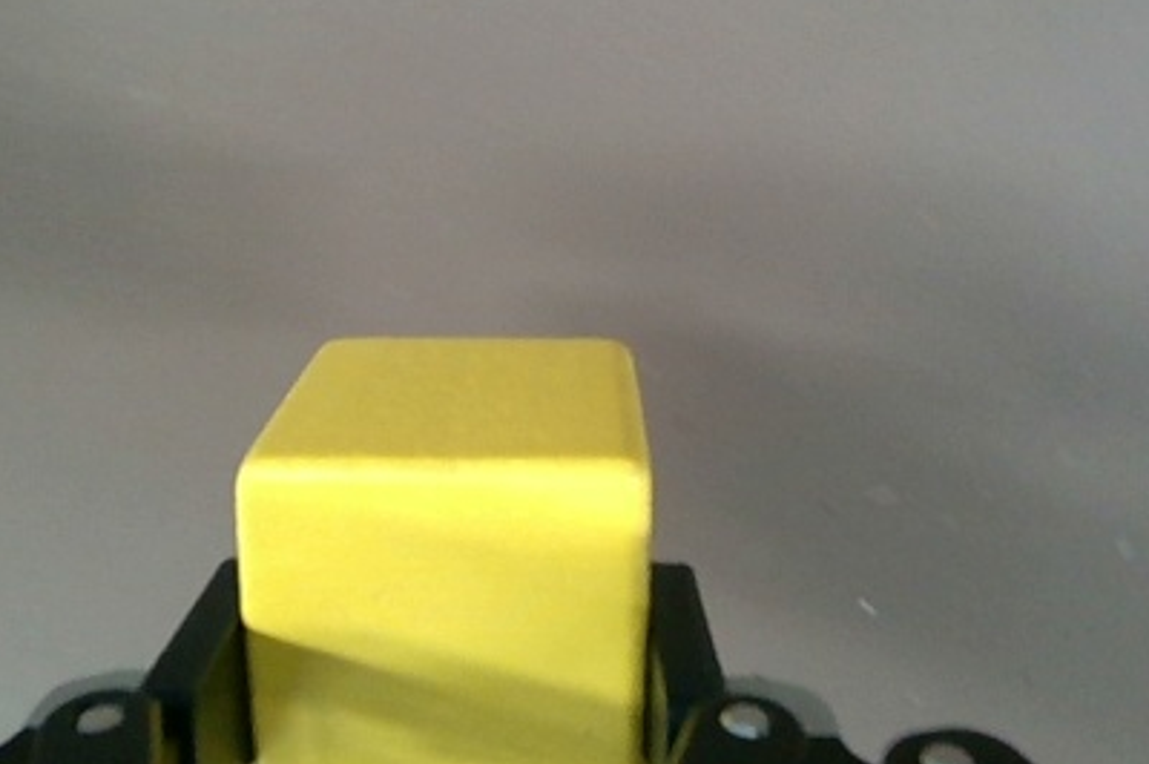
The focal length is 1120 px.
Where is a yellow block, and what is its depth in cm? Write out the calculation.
Pixel: (443, 495)
Opposite edges: (242, 578), (647, 578)
Size in the image = 647 - 242 = 405 px
Physical size ≈ 4.7 cm
Distance from the camera = focal length × physical size / size in the image = 1120 × 4.7 / 405 = 13.0 cm
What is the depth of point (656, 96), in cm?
30.3
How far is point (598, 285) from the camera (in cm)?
31.8
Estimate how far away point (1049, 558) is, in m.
0.329
